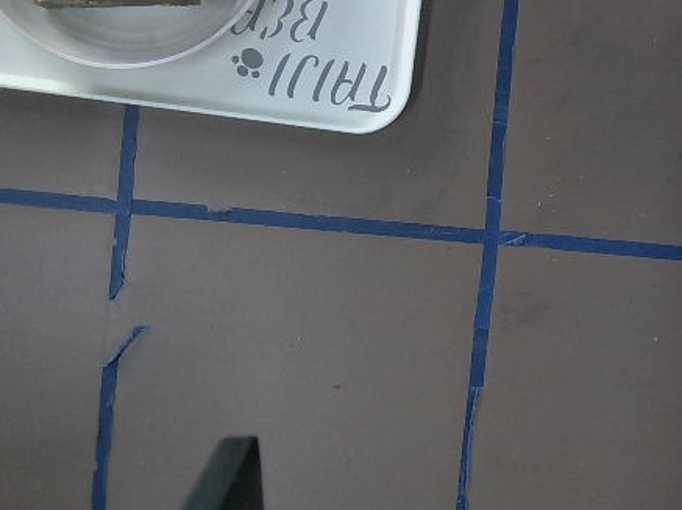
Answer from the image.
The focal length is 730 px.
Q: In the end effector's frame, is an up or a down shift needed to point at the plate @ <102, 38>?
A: up
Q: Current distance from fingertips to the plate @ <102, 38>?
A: 421 mm
